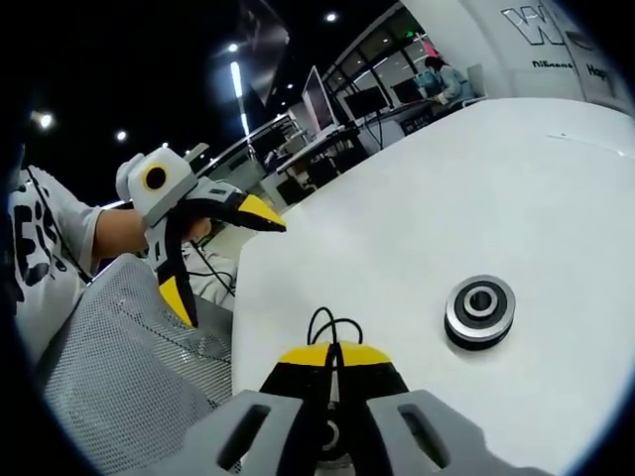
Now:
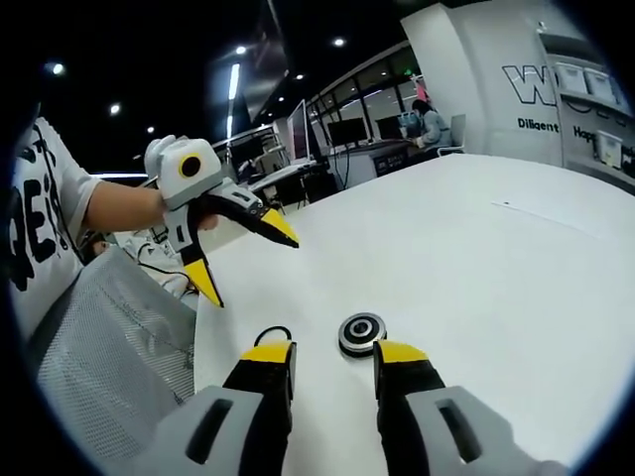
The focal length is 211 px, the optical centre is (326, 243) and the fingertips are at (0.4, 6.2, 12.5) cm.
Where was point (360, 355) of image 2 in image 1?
[484, 344]
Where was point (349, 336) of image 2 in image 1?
[464, 316]
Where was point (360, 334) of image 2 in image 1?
[482, 312]
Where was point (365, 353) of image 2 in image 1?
[488, 342]
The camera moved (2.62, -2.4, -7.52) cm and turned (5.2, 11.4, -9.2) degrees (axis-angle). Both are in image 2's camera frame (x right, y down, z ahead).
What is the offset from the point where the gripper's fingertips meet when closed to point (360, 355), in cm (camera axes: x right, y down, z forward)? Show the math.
In image 1: (484, 344)
Lens distortion: too large to triangulate
Depth by eye: about 15.8 cm
Right of the camera: about 2.8 cm
Down from the camera: about 9.4 cm
Offset = (right, down, depth) - fingertips = (2.8, 9.4, 15.8) - (0.4, 6.2, 12.5) = (2.4, 3.2, 3.3) cm
Would the fingertips close on that exact spot? no
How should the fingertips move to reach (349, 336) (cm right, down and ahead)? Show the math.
In image 1: (464, 316)
Lens distortion: too large to triangulate
Depth by eye: about 16.8 cm
Right of the camera: about 2.0 cm
Down from the camera: about 8.0 cm
Offset = (right, down, depth) - fingertips = (2.0, 8.0, 16.8) - (0.4, 6.2, 12.5) = (1.6, 1.8, 4.3) cm
Would the fingertips close on that exact spot? no
